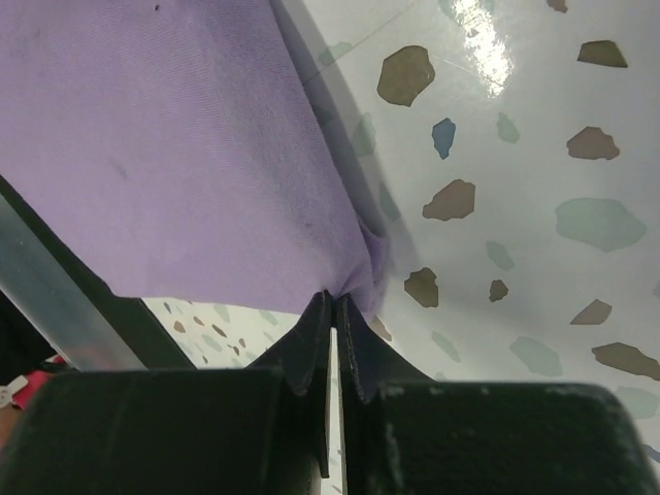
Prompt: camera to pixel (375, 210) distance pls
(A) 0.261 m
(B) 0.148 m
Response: B

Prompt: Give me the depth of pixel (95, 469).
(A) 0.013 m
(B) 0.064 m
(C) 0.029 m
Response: C

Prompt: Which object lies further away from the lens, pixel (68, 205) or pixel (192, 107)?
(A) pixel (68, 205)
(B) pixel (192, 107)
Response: A

